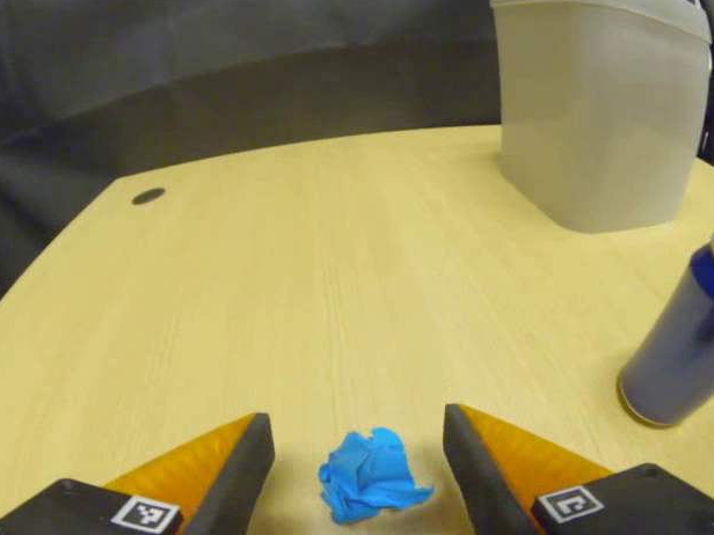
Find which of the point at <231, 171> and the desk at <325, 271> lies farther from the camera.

the point at <231, 171>

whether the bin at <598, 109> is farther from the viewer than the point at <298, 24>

no

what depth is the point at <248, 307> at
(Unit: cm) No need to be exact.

around 29 centimetres

